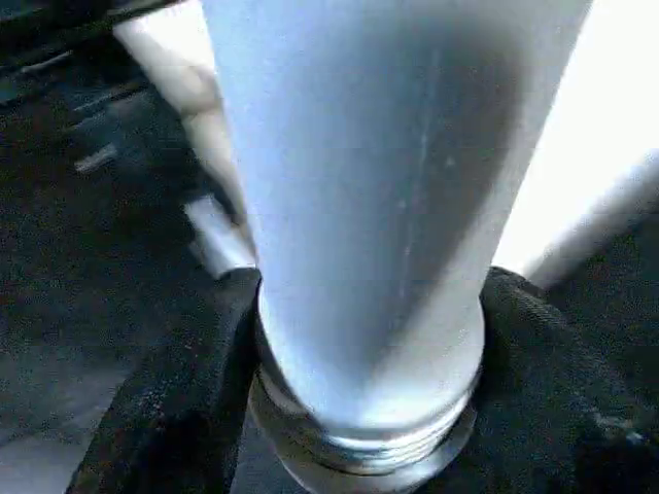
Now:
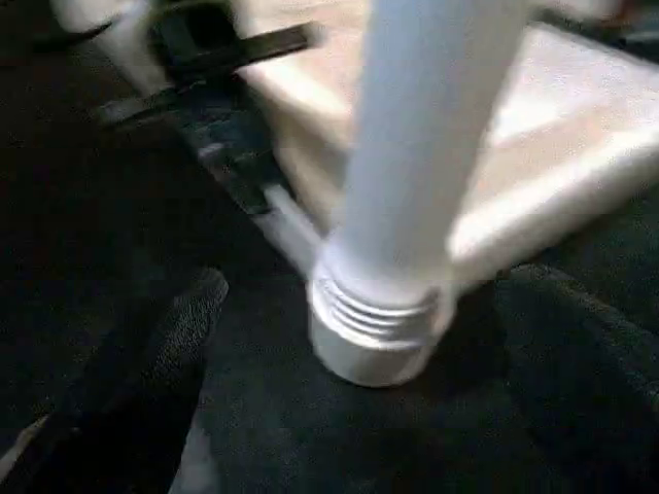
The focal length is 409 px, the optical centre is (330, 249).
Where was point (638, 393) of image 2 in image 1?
on the gripper
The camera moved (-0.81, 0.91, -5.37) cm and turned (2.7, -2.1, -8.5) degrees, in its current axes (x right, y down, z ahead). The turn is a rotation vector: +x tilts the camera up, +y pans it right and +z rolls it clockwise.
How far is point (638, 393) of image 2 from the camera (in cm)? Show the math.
In image 1: it moves with the camera, so can't triangulate
Estimated depth: about 5.6 cm
